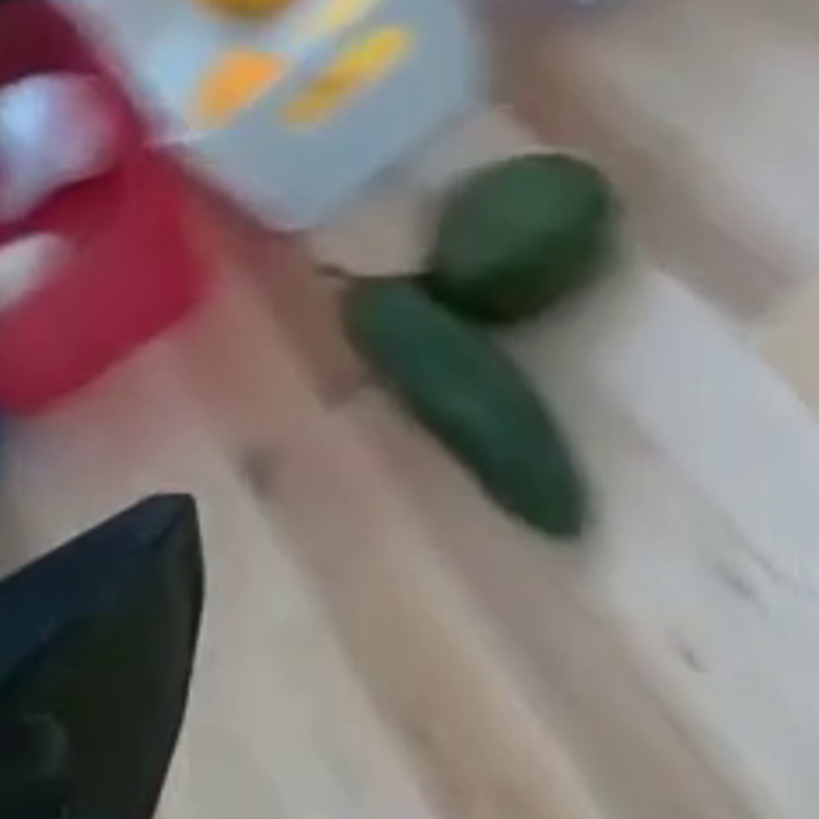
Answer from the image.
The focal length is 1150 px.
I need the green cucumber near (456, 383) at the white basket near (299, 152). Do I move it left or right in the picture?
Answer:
Left
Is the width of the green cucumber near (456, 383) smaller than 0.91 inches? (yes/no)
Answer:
No
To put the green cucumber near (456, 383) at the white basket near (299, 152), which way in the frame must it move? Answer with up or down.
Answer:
Up
